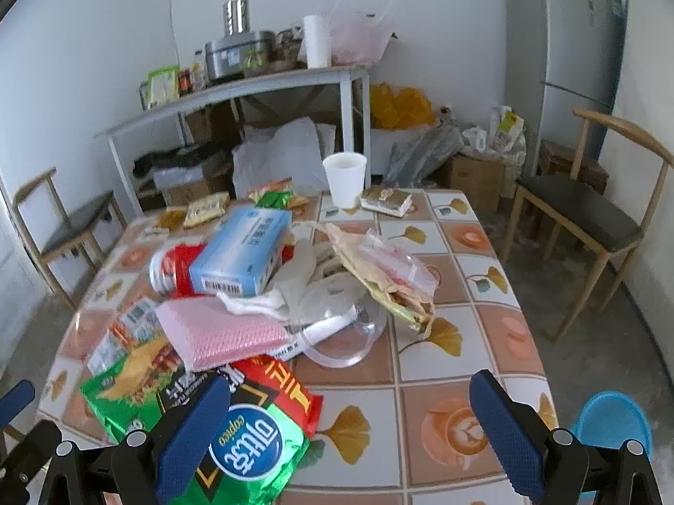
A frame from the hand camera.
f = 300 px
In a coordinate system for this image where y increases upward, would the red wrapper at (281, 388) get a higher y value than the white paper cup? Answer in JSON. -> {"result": "no"}
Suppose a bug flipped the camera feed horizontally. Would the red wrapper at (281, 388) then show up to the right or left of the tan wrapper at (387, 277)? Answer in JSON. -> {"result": "right"}
